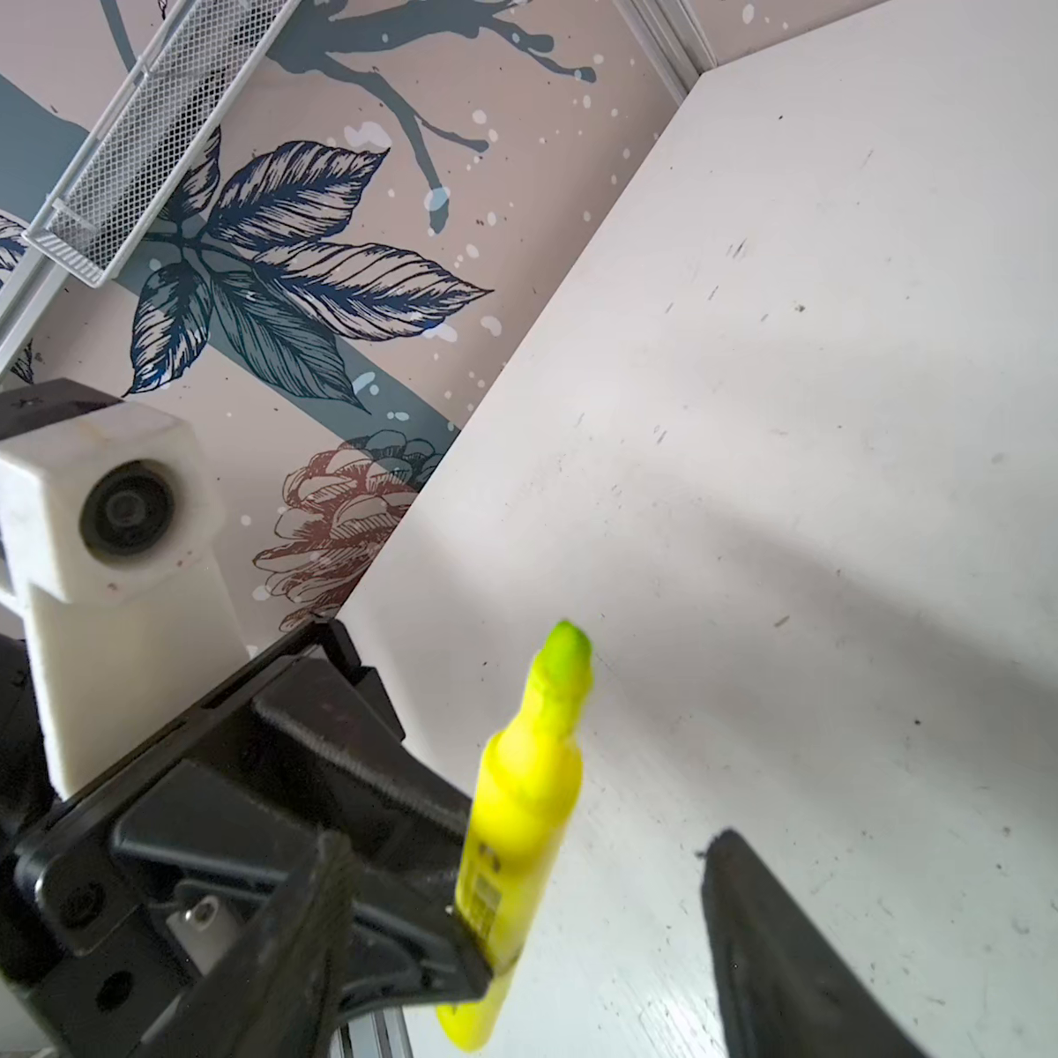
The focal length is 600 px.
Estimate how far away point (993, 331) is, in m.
0.27
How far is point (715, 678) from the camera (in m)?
0.29
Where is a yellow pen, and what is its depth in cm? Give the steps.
Pixel: (524, 796)
Edges: (469, 827), (561, 845)
Size in pixels = sqrt((561 - 469)^2 + (845 - 827)^2) = 94 px
Actual size: about 1.4 cm
Depth = focal length * actual size / size in pixels = 600 * 1.4 / 94 = 8.9 cm
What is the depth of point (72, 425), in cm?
11.8
